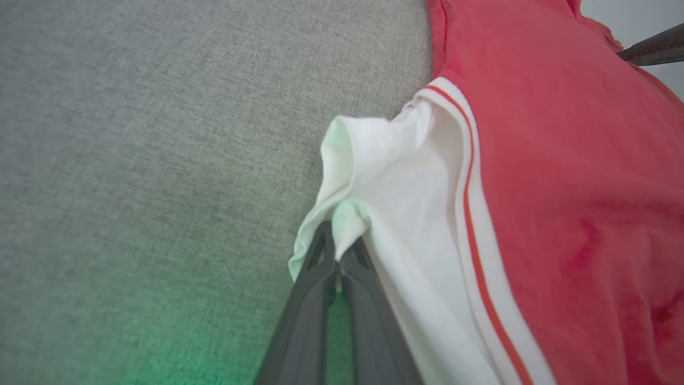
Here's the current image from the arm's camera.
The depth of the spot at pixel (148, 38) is 9.9 centimetres.
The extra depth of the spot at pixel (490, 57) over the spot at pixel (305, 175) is 4.7 centimetres.
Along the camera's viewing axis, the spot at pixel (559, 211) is 13.2 centimetres out.
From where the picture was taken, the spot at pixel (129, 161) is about 8.5 centimetres away.
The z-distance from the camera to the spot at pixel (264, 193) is 9.3 centimetres.
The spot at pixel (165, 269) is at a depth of 8.0 centimetres.
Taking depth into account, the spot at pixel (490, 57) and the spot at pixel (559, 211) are 9.3 centimetres apart.
